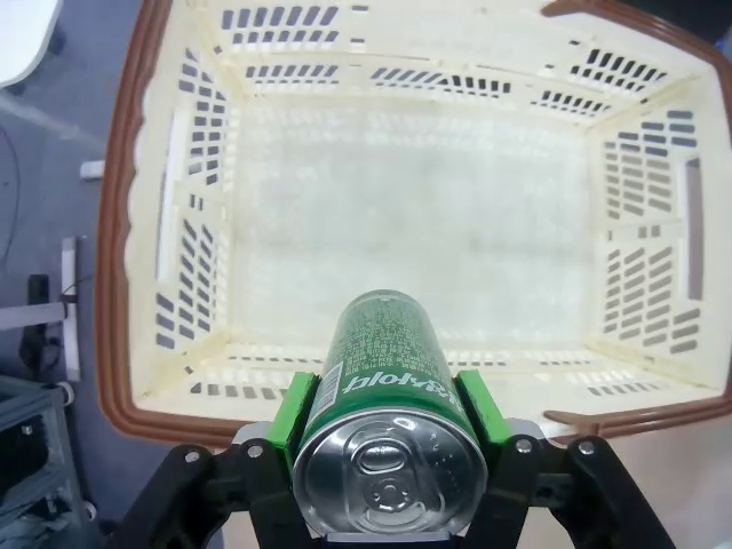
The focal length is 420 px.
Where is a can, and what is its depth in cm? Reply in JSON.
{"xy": [390, 462], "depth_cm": 9.9}
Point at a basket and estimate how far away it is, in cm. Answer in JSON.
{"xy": [515, 165], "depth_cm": 37.8}
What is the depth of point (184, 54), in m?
0.209
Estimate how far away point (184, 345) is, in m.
0.257
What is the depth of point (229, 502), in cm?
9.1
